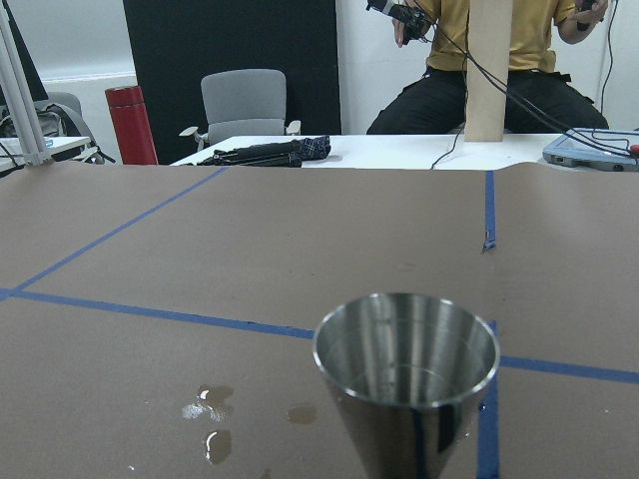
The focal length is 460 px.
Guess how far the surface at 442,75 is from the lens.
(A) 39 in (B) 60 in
(B)
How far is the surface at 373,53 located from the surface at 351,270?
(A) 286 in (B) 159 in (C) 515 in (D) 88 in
(D)
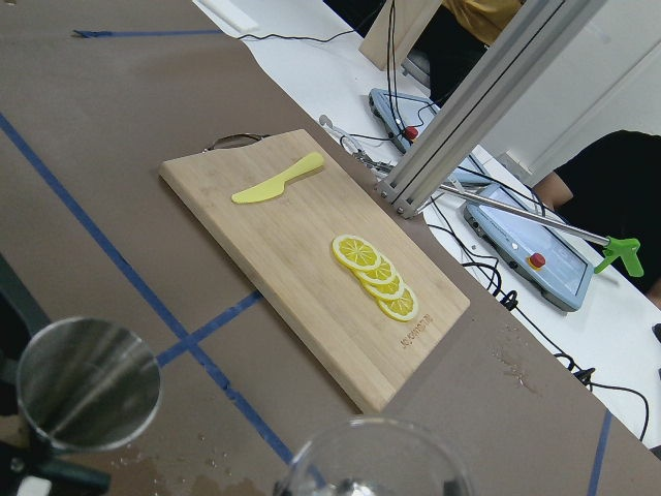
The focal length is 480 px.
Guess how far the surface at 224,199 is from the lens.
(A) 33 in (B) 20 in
(B)
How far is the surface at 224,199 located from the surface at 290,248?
3 in.
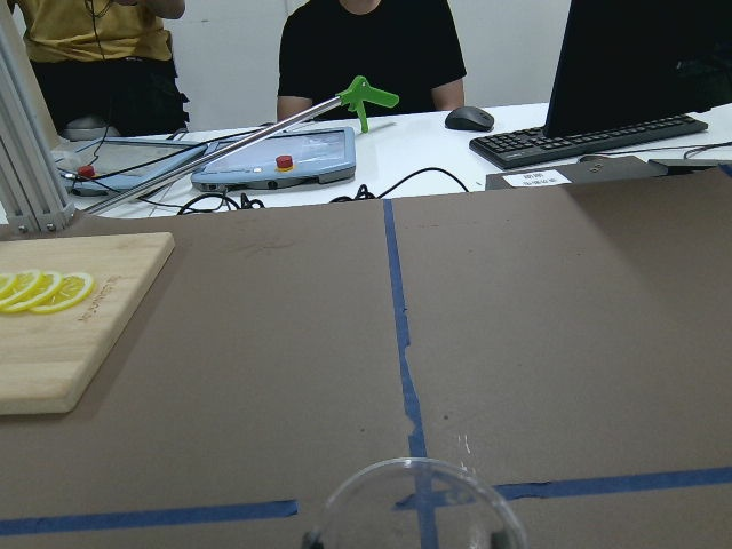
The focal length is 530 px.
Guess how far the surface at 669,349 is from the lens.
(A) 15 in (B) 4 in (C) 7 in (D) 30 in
(A)
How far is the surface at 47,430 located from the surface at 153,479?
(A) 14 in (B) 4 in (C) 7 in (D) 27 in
(B)
